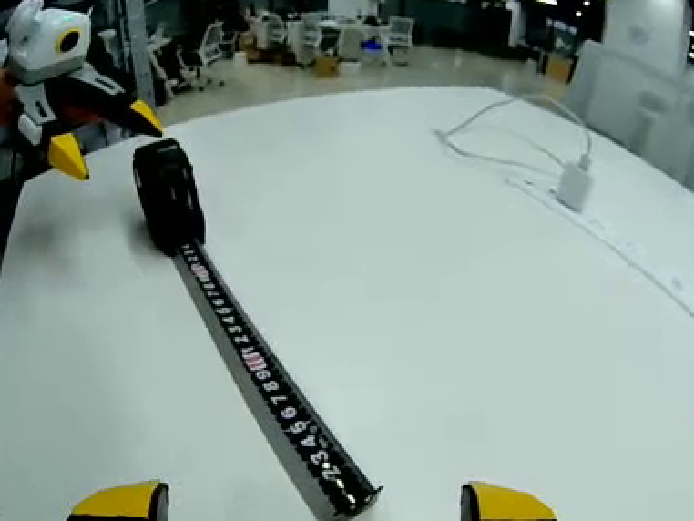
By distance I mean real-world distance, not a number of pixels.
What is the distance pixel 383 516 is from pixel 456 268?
0.662 feet

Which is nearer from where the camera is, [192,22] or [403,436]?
[403,436]

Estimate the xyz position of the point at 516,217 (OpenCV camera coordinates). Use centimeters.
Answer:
(18.1, -4.8, 38.3)

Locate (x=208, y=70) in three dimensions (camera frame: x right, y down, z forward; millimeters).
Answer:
(-1451, -2120, 3666)

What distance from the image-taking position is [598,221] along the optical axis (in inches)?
15.98

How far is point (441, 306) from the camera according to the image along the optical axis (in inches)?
10.53

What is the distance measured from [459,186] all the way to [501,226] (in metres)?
0.084

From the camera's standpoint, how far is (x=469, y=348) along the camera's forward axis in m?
0.237

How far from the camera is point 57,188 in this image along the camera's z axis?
0.396 metres

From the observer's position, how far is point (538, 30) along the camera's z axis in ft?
13.725

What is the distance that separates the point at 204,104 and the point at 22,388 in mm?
3110

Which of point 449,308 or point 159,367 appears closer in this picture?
point 159,367

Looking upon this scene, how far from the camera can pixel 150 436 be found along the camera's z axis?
170 millimetres

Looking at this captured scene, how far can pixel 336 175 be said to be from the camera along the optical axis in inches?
16.50

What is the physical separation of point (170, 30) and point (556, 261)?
15.319ft

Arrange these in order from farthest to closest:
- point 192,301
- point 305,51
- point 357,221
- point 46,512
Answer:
point 305,51 > point 357,221 > point 192,301 > point 46,512

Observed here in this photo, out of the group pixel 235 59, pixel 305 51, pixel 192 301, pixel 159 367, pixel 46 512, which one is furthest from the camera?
pixel 235 59

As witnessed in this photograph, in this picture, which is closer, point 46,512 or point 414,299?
point 46,512

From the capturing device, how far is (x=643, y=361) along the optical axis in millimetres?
235

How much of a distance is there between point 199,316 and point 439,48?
5492 millimetres

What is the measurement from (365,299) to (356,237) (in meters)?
0.076

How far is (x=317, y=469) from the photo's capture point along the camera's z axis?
0.512 ft

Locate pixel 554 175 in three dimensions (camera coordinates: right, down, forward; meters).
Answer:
(0.308, -0.130, 0.505)
